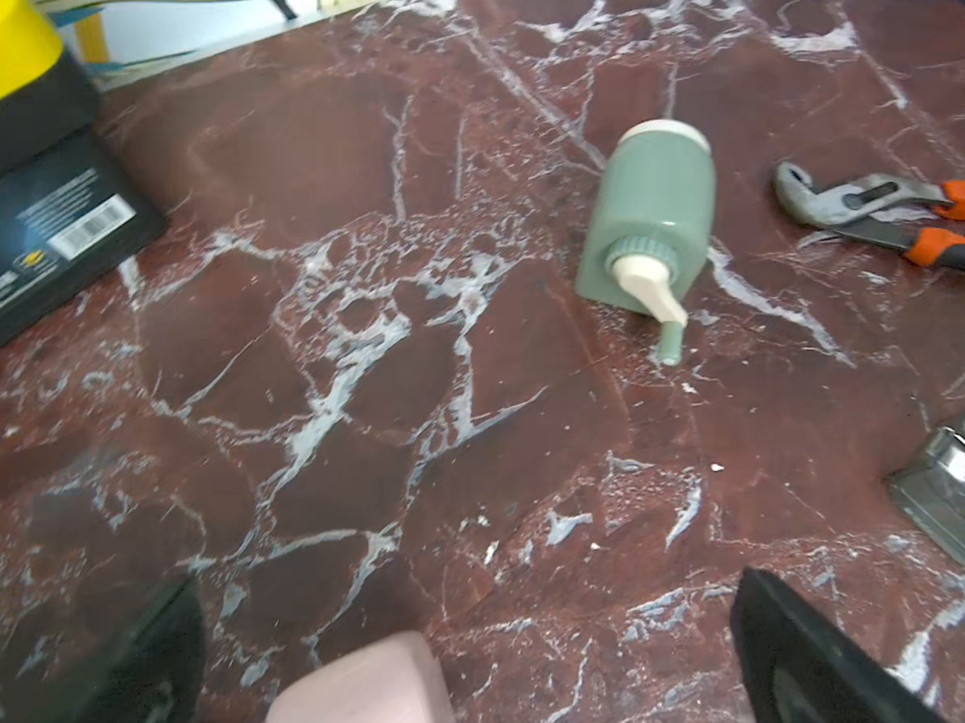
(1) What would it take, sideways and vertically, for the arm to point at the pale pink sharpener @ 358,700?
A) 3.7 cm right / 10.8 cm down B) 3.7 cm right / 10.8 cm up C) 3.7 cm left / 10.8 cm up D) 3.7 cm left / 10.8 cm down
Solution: D
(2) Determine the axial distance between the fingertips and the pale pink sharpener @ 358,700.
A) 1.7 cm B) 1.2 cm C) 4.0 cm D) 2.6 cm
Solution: C
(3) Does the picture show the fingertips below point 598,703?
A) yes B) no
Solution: B
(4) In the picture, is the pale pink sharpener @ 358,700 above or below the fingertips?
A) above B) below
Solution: B
